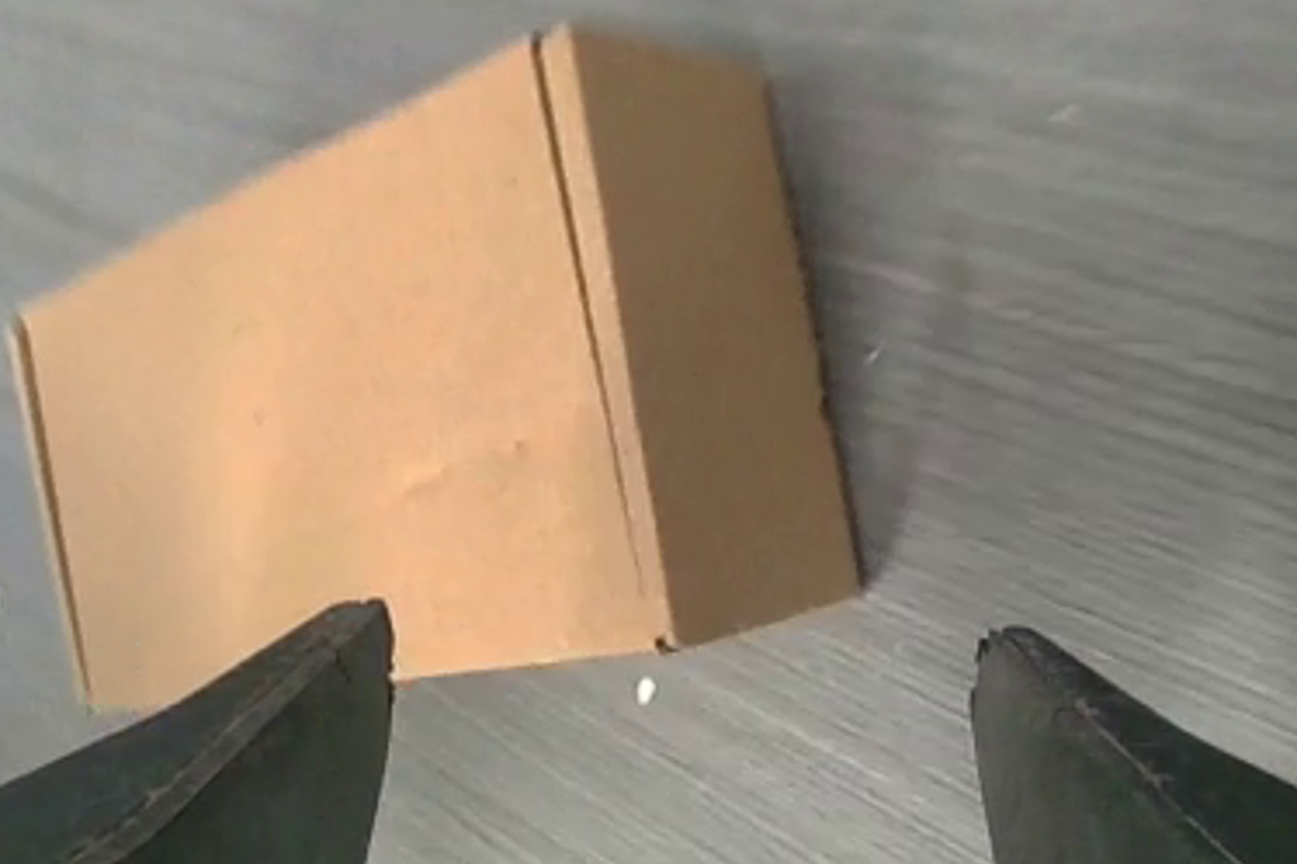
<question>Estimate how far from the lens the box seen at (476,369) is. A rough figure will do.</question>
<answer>Estimated at 0.21 metres.</answer>
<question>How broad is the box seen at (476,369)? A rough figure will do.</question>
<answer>0.09 metres, roughly.</answer>
